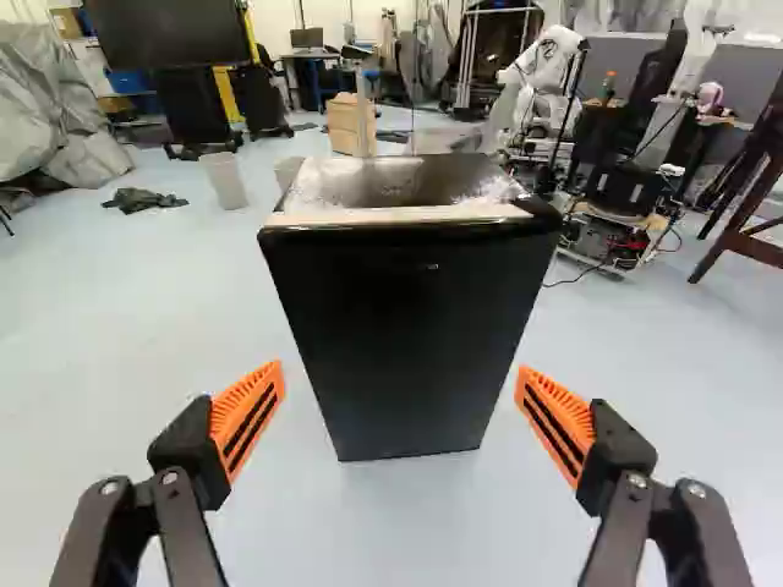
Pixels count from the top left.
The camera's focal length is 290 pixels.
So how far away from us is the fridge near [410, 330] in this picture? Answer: 571 millimetres
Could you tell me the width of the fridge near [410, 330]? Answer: 459 millimetres
